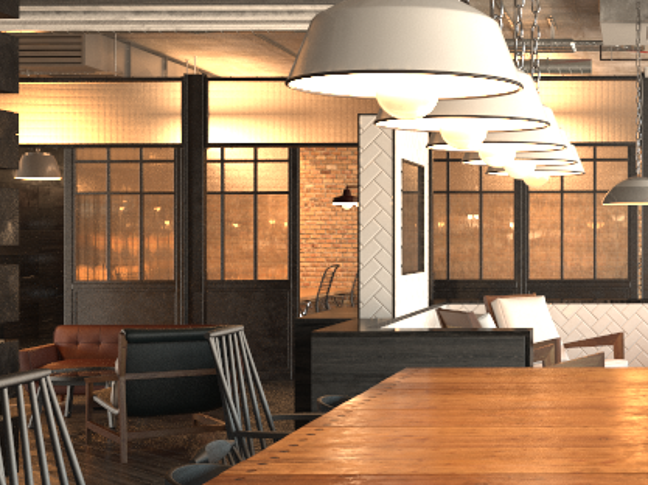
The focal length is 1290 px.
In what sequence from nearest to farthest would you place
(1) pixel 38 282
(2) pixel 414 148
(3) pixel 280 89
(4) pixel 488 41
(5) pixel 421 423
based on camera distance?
1. (4) pixel 488 41
2. (5) pixel 421 423
3. (2) pixel 414 148
4. (3) pixel 280 89
5. (1) pixel 38 282

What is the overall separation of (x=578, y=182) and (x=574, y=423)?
8.58 metres

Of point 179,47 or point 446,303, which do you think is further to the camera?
point 179,47

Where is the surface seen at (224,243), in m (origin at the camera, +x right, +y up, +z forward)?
(-0.87, -0.01, 12.79)

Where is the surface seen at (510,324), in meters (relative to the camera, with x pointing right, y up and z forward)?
(1.35, -0.59, 9.34)

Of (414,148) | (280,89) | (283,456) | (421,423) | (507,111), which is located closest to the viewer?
(507,111)

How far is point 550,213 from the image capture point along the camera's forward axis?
12061 millimetres

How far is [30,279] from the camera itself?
60.1 feet

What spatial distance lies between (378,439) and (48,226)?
15802 millimetres

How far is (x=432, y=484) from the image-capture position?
9.30 feet

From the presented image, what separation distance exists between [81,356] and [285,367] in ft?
7.06

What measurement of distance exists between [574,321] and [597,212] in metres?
2.04

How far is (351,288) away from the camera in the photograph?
15.3 metres

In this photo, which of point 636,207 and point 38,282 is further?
point 38,282

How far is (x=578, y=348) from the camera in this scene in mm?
10225

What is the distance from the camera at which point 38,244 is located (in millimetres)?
18539

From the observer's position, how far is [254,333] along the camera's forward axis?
12723 mm

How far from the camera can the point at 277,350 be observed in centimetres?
1267

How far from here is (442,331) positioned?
7.02 m

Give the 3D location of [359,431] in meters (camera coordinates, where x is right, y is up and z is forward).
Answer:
(0.11, -0.52, 3.66)

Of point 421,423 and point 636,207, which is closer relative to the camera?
point 421,423

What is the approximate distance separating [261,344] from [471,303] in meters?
2.89

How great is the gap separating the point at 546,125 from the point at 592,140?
8.48 m
